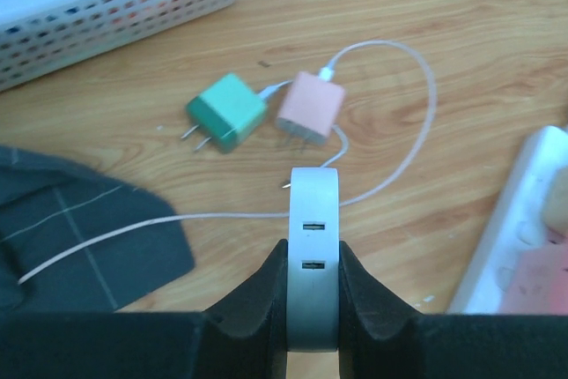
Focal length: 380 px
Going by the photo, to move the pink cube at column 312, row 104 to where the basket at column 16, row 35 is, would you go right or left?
left
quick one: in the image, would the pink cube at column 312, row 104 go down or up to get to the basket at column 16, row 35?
up
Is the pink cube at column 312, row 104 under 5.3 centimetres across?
yes
